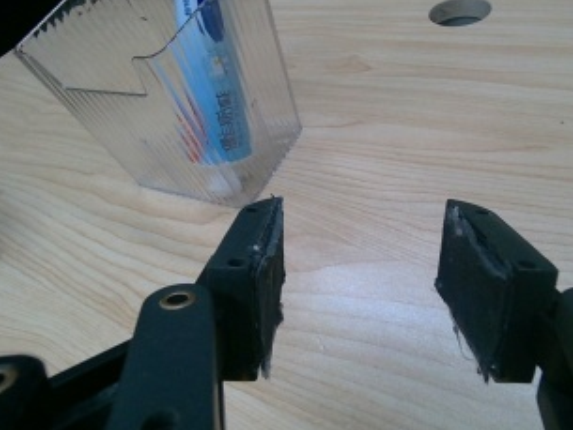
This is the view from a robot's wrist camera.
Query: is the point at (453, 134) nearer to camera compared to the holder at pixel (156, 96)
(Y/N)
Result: N
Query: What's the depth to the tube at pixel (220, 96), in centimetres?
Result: I'd estimate 21.0 centimetres.
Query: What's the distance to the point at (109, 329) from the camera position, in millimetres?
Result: 226 millimetres from the camera.
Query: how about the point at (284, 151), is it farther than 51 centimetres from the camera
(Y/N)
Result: N
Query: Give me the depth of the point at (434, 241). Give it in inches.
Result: Its depth is about 7.8 inches.
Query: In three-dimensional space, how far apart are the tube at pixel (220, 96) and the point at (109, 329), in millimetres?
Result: Best guess: 136 millimetres.
